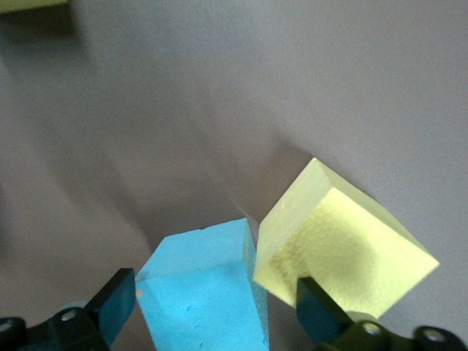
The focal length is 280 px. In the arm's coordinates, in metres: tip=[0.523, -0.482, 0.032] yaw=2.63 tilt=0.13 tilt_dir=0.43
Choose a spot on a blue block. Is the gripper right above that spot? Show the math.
Blue block: pixel (201, 293)
Spot straight below the gripper: (218, 285)
Error right in the image ≈ -0.006 m
Error up in the image ≈ 0.007 m, ignoring height (the point only appears below the landing spot because of the viewpoint)
Image right, in the arm's axes = (cos(yaw), sin(yaw)) = (cos(2.63), sin(2.63)) = (-0.872, 0.490)
Image up, in the arm's axes = (-sin(yaw), cos(yaw)) = (-0.490, -0.872)
Move = error right × image right + error up × image up = -0.006 × (-0.872, 0.490) + 0.007 × (-0.490, -0.872) = (0.002, -0.009) m
Goal = tip + move = (0.523, -0.482) + (0.002, -0.009) = (0.525, -0.491) m
Distance to move = √(0.002² + (-0.009)²) = 0.009 m
Lined up (within 0.02 m)? 0.009 < 0.02, so yes
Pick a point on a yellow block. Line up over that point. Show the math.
Yellow block: pixel (344, 252)
Spot straight below the gripper: (218, 285)
Error right in the image ≈ 0.063 m
Error up in the image ≈ 0.033 m
Image right, in the arm's axes = (cos(yaw), sin(yaw)) = (cos(2.63), sin(2.63)) = (-0.872, 0.490)
Image up, in the arm's axes = (-sin(yaw), cos(yaw)) = (-0.490, -0.872)
Move = error right × image right + error up × image up = 0.063 × (-0.872, 0.490) + 0.033 × (-0.490, -0.872) = (-0.071, 0.002) m
Goal = tip + move = (0.523, -0.482) + (-0.071, 0.002) = (0.452, -0.480) m
Distance to move = √((-0.071)² + 0.002²) = 0.071 m
Lined up before the move (within 0.02 m)? 0.071 ≥ 0.02, so no
